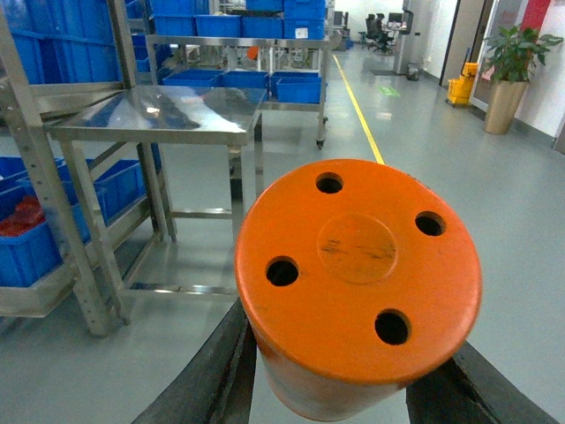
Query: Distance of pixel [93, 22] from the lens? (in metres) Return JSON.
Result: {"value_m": 1.27}
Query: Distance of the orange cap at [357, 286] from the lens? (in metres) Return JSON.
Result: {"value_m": 0.06}
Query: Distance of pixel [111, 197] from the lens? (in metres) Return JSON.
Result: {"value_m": 1.51}
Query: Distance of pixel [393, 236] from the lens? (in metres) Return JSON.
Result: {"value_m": 0.07}
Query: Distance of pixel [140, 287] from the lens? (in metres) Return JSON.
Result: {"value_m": 1.29}
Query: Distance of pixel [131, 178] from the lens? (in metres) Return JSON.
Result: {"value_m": 1.69}
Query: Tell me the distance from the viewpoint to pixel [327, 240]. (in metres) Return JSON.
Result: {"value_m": 0.07}
